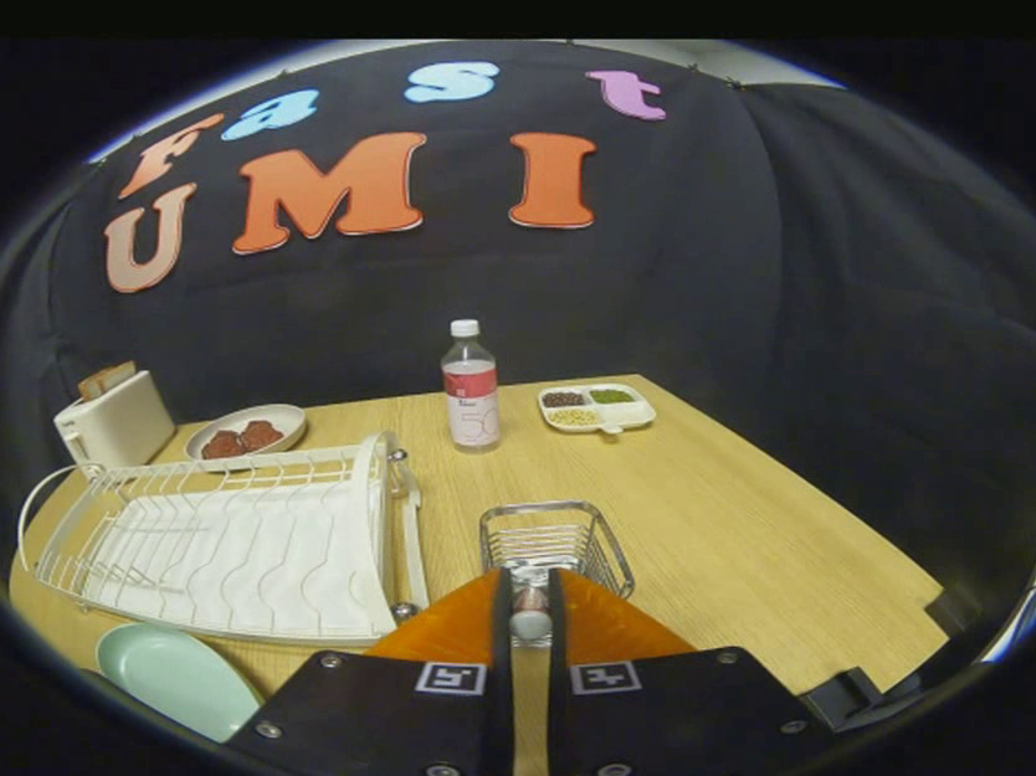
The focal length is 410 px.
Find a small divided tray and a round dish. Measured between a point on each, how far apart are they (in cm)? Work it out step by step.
Small divided tray: at (595, 407), depth: about 55.7 cm
Round dish: at (249, 431), depth: about 52.9 cm
Difference across the image: about 52.1 cm
Depth difference = 55.7 - 52.9 = 2.8 cm
Total distance = sqrt(difference across the image^2 + depth difference^2) = sqrt(52.1^2 + 2.8^2) = 52.2 cm
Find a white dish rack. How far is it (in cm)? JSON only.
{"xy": [234, 539], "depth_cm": 32.4}
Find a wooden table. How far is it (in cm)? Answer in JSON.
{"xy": [744, 518], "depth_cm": 35.8}
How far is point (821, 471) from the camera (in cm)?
70.3
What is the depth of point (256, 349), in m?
0.619
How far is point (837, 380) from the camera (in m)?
0.636
